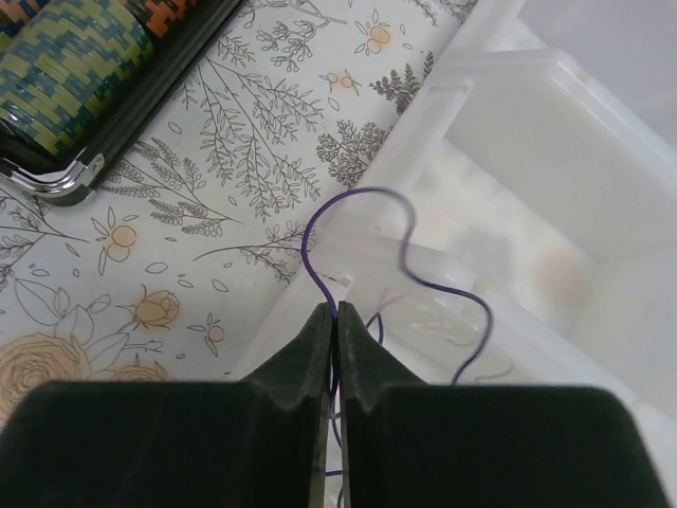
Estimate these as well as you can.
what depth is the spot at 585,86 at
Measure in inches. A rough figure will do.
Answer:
Approximately 8 inches.
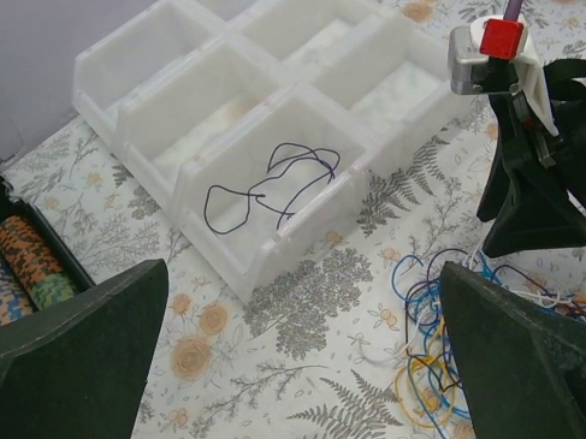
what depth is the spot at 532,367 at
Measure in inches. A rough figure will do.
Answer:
Approximately 3 inches.
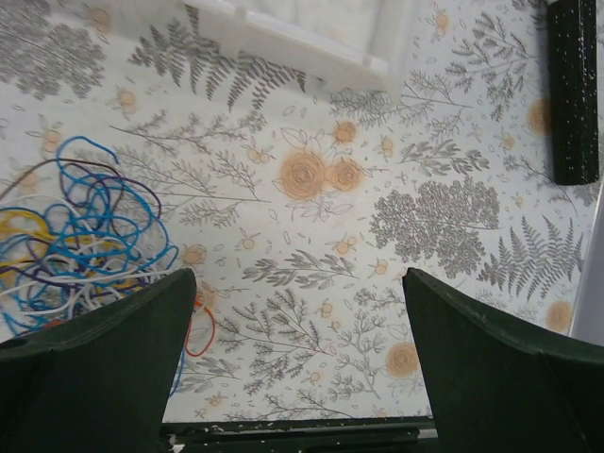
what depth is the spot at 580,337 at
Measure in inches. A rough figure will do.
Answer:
Approximately 19 inches.
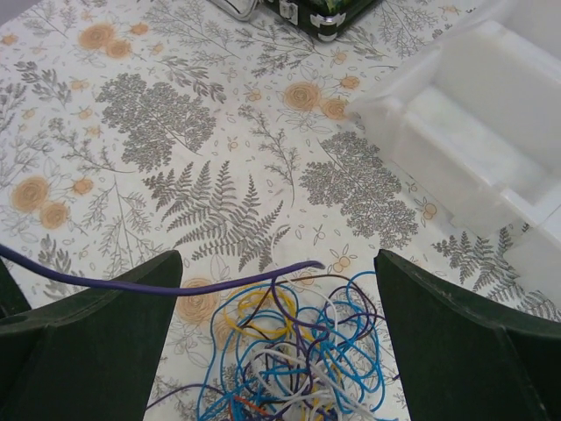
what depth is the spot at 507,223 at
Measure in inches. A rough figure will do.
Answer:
Approximately 10 inches.
